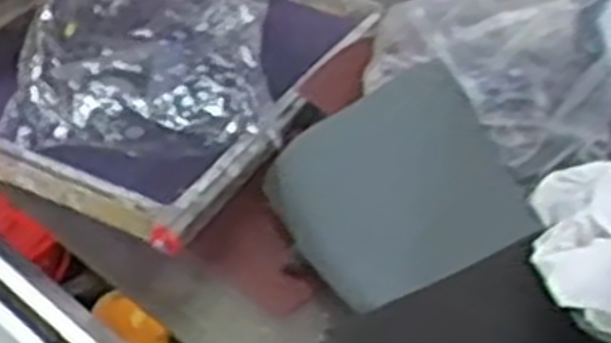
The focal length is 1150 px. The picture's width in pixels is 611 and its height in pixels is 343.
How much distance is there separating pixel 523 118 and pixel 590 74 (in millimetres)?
67

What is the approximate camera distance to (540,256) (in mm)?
884

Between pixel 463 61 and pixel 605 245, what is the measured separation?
0.846 ft

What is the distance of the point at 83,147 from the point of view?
1.063 meters

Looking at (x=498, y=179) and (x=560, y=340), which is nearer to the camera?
(x=560, y=340)

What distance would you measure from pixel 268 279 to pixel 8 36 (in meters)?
0.447

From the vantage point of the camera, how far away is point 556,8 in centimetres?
104.8

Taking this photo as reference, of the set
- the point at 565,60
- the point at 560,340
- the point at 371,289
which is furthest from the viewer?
the point at 565,60

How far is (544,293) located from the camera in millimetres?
845

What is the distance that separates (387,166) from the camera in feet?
3.273

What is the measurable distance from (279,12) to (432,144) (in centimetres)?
37.3

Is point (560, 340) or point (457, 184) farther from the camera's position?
point (457, 184)

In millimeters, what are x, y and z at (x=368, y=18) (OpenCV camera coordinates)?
(69, -171, 1317)

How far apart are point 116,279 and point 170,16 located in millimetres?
342

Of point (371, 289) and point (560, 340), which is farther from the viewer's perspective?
point (371, 289)

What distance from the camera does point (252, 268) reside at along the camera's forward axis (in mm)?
1036

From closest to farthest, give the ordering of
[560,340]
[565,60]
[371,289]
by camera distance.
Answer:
1. [560,340]
2. [371,289]
3. [565,60]

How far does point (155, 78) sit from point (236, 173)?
164mm

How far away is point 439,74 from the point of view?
1.050 meters

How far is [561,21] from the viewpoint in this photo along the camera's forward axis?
1.041 metres

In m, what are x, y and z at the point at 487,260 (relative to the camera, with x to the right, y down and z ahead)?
(0.144, 0.071, 0.935)

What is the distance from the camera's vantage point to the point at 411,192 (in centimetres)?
98.2

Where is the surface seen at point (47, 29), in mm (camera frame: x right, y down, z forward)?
(-258, -142, 1144)
